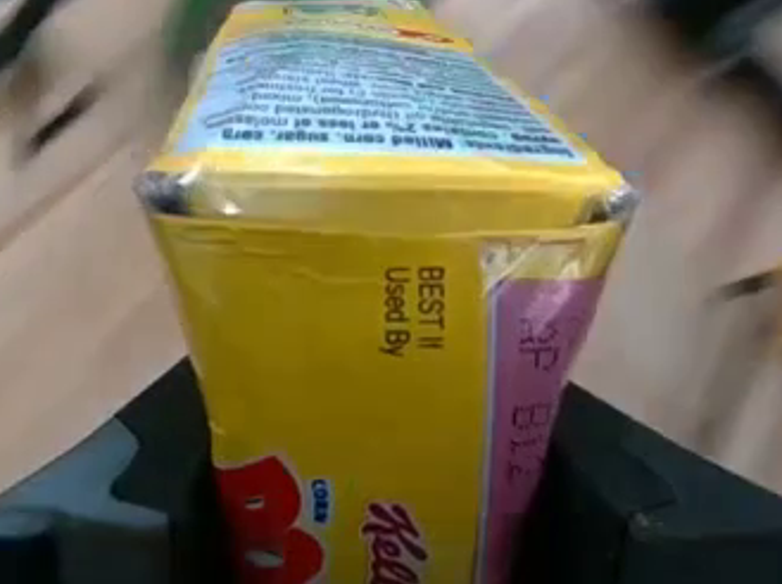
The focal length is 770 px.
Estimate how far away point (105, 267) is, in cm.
50.4
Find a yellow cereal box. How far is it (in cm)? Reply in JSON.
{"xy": [391, 214], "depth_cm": 5.8}
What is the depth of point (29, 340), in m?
0.475
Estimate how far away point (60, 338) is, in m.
0.481
